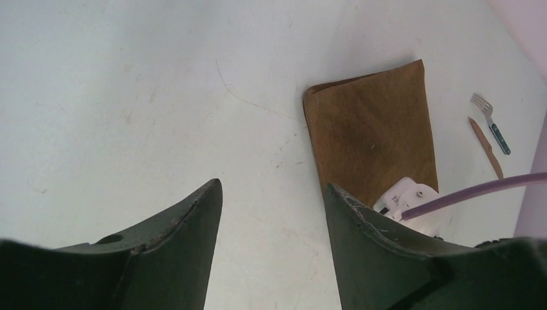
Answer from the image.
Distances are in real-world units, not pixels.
Query: How far is the point at column 302, row 190 away from the point at column 430, row 246? Reply in plain English.
Result: 30.6 cm
Query: I'd like the distance from the camera to the point at column 56, row 177. Reply in plain English.
Result: The camera is 24.0 cm from the point at column 56, row 177.
Query: Depth reading at the point at column 488, row 129? Reply in plain English.
Result: Approximately 60.2 cm.
Query: What distance separates the point at column 302, row 190 from the camera? Reply in plain English.
Result: It's about 37.2 cm away.
Query: Estimate how far from the lens the point at column 531, row 38 is. Reply in plain English.
Result: 61.0 cm, roughly.
